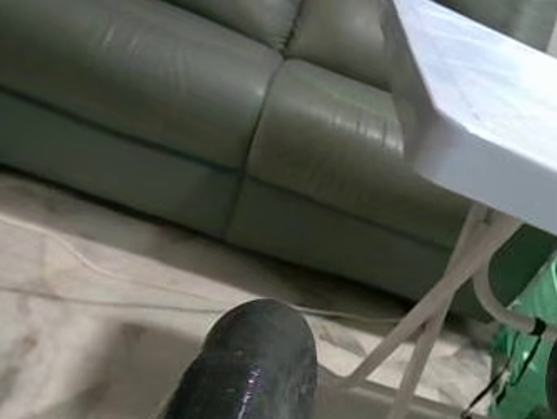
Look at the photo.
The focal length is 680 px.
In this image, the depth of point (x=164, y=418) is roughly 6.9 cm.
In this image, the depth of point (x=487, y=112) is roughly 48.7 cm.
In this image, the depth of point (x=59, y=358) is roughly 114.6 cm.
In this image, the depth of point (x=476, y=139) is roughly 40.7 cm.
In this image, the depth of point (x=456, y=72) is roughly 59.8 cm.
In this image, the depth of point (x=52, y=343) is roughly 117.2 cm.
